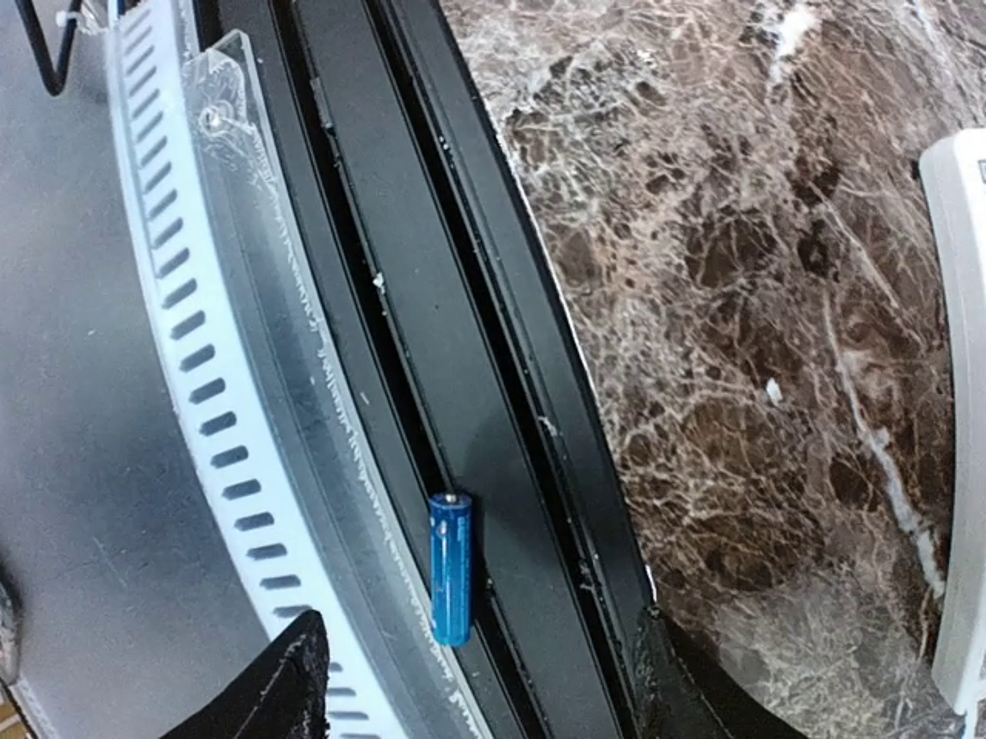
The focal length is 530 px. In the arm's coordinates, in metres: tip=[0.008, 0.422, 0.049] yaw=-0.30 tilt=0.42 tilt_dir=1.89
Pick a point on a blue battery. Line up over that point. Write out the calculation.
Blue battery: at (450, 507)
Where the gripper would land: (518, 556)
Offset right in the picture ≈ -0.016 m
Offset up in the picture ≈ 0.016 m
Picture right, in the arm's axes = (cos(yaw), sin(yaw)) = (cos(-0.30), sin(-0.30)) = (0.955, -0.296)
Picture up, in the arm's axes = (-sin(yaw), cos(yaw)) = (0.296, 0.955)
Move = offset right × picture right + offset up × picture up = -0.016 × (0.955, -0.296) + 0.016 × (0.296, 0.955) = (-0.011, 0.020) m
New position = tip + move = (0.008, 0.422) + (-0.011, 0.020) = (-0.003, 0.442) m
Length of the move = √((-0.011)² + 0.020²) = 0.023 m
Lined up before the move (within 0.02 m)? 0.023 ≥ 0.02, so no
